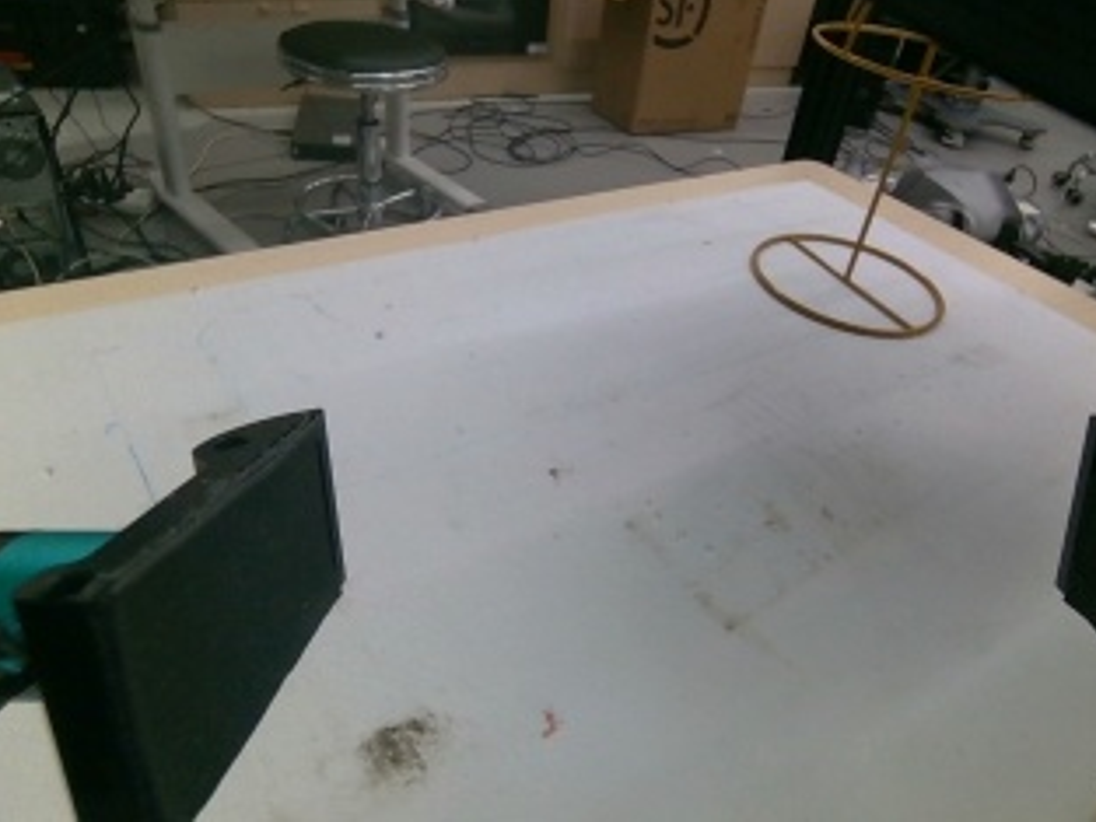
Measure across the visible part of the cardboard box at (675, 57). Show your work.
Physical size ≈ 58.0 cm
Edge pixels: (600, 57), (751, 57)
Size in pixels = 751 − 600 = 151 px
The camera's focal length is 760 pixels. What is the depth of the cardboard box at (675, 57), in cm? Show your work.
Distance from the camera = focal length × physical size / size in pixels = 760 × 58.0 / 151 = 291.9 cm
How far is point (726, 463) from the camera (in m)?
0.425
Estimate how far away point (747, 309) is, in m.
0.566
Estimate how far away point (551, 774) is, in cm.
27.5
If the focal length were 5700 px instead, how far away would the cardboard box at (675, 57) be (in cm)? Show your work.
Distance from the camera = focal length × physical size / size in pixels = 5700 × 58.0 / 151 = 2189.4 cm
